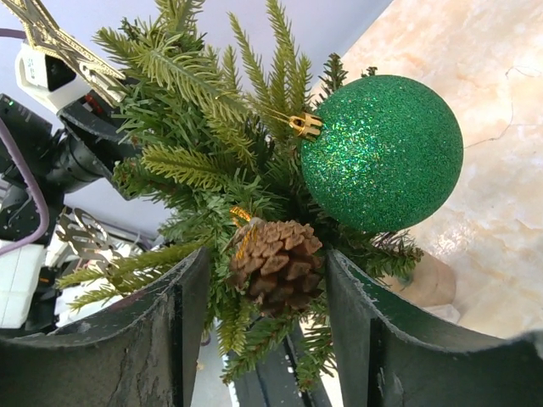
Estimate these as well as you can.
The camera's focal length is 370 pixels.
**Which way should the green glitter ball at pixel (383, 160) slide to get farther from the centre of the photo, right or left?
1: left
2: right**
2: right

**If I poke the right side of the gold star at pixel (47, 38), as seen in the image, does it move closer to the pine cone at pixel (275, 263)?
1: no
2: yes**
1: no

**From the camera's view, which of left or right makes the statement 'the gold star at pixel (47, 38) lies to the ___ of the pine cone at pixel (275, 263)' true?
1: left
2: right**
1: left

